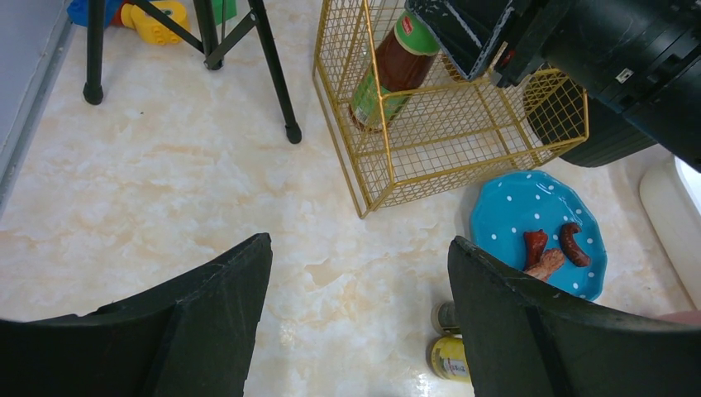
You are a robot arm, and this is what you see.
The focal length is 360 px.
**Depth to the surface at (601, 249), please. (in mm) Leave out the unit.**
475

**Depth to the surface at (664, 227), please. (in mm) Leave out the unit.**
518

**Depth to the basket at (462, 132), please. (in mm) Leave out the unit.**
517

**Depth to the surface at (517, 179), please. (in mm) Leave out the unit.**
492

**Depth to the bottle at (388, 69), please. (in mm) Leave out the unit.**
331

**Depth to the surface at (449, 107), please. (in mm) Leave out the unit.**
525

